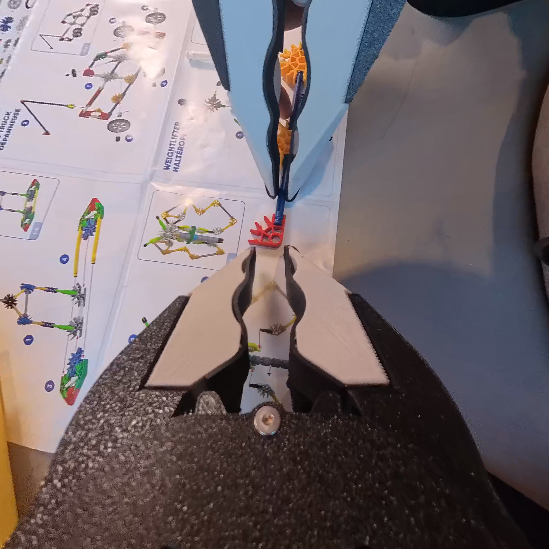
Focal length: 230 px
[request] how far behind the surface at 438,518, depth-wise, is the surface at 124,299? No need to be exact. Write numbers in words.
[reply] twelve centimetres
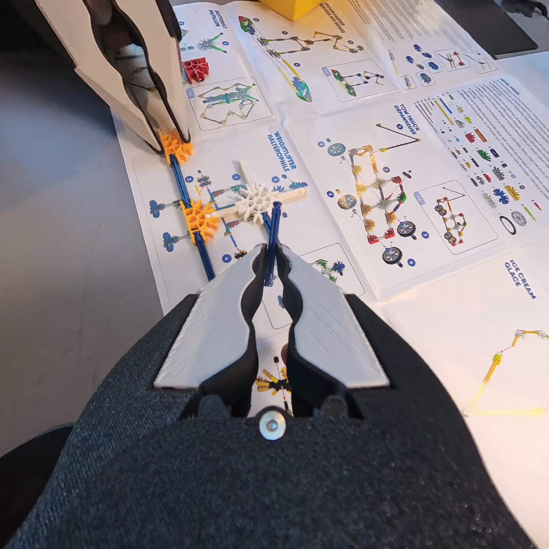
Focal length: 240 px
[request] how far behind the surface at 447,454, depth-wise, is the surface at 524,188? No need to be exact. Write numbers in words.
[reply] eighteen centimetres
